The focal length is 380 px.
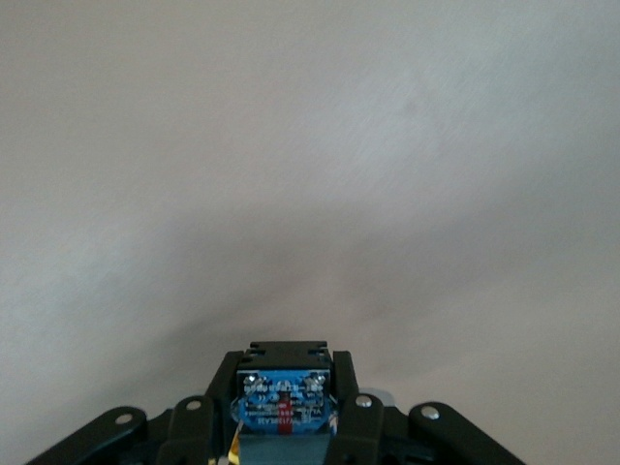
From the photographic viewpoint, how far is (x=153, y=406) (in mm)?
242

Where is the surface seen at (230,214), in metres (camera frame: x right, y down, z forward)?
(-0.050, -0.012, 0.227)

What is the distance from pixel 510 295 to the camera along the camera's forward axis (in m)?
0.23

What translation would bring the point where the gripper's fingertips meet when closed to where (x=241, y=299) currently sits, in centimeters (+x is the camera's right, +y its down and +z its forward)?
(-3.3, -1.9, 7.0)

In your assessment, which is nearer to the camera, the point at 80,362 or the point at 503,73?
the point at 503,73

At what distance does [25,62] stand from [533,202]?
311 millimetres

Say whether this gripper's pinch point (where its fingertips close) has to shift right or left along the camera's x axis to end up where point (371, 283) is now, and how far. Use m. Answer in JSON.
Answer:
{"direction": "right", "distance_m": 0.047}

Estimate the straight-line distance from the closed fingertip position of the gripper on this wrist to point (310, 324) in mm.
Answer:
72

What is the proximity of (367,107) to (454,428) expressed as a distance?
0.17m

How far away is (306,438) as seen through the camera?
128 mm

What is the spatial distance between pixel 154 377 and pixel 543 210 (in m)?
0.27

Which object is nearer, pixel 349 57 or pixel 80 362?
pixel 349 57

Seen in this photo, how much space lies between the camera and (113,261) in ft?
0.76

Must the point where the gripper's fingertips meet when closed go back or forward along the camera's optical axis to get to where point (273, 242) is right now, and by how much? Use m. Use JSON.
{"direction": "forward", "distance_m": 0.066}

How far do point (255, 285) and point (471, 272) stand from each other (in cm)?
13.4

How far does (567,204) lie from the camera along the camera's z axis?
0.740ft

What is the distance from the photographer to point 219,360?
0.782ft

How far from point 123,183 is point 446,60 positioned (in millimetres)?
204

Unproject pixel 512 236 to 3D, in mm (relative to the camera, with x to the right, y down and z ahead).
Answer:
(123, 2, 228)

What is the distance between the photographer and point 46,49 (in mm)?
215

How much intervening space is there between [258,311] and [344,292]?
0.06 m

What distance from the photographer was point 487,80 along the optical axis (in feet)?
0.71

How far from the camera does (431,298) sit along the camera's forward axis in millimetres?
233

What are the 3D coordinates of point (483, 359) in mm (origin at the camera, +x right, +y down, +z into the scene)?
(110, 80, 238)
